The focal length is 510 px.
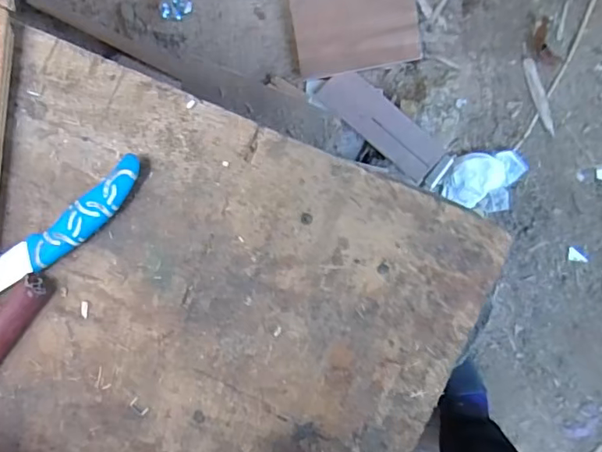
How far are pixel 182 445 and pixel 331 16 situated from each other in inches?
38.71

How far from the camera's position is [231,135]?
0.331 m

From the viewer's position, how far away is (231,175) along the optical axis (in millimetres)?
329

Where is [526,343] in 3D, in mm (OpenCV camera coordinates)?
(484, 260, 1133)

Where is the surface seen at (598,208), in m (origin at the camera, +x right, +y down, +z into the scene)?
(0.602, -0.029, 1.121)

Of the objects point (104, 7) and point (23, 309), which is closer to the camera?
point (23, 309)

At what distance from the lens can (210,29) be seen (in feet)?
3.693

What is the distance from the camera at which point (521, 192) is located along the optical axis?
44.54 inches

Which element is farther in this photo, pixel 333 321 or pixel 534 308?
pixel 534 308

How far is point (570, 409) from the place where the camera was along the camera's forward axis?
1.109 metres

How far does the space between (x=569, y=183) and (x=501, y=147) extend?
15.4 centimetres

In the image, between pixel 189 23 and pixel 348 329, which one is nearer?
pixel 348 329

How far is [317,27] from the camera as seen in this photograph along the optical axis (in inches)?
43.77

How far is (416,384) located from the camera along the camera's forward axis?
32.4cm

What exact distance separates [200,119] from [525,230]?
97.3 centimetres

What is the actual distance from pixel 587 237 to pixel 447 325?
0.940 m

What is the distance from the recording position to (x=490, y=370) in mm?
1131

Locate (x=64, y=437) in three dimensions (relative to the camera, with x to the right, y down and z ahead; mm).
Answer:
(-162, 145, 319)

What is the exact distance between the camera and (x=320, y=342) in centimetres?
32.6

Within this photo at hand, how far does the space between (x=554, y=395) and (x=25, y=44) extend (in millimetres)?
1171

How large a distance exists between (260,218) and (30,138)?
0.162 m
